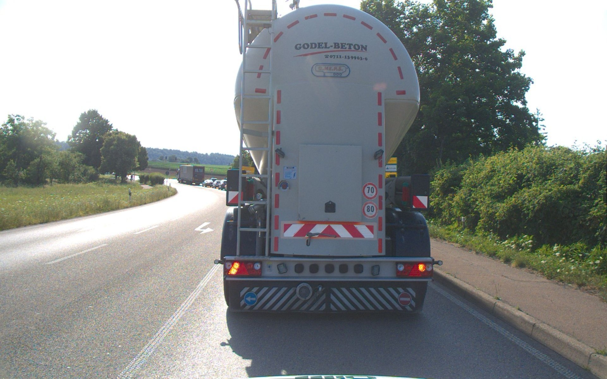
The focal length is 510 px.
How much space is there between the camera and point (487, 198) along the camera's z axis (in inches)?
524

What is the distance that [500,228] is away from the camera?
490 inches

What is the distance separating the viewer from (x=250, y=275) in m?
5.77

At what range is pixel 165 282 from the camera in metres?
8.10

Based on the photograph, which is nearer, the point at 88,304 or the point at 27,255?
the point at 88,304

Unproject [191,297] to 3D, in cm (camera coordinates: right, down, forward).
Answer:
(-160, 145, 701)

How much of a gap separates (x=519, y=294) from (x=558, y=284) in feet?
4.32

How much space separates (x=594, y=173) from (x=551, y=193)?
83 centimetres

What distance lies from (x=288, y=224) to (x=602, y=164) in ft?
23.2

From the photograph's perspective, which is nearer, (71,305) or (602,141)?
(71,305)

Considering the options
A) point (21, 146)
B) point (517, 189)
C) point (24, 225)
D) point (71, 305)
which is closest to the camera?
point (71, 305)

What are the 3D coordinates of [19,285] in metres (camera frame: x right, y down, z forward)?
(-4.29, 1.40, 7.57)

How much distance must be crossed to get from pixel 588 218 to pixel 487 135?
1845 cm

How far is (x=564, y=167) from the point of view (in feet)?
35.5

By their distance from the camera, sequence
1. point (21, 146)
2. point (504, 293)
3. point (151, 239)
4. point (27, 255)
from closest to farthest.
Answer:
point (504, 293) < point (27, 255) < point (151, 239) < point (21, 146)

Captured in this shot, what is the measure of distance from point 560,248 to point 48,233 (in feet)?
44.6

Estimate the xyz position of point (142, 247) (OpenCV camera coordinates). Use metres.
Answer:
(-4.03, 1.42, 12.38)

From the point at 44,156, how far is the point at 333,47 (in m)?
67.2

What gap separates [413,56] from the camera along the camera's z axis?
658cm

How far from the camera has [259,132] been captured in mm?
6819

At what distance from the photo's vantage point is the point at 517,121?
1007 inches

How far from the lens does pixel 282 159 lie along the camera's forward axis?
6035mm

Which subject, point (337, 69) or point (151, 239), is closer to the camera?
point (337, 69)
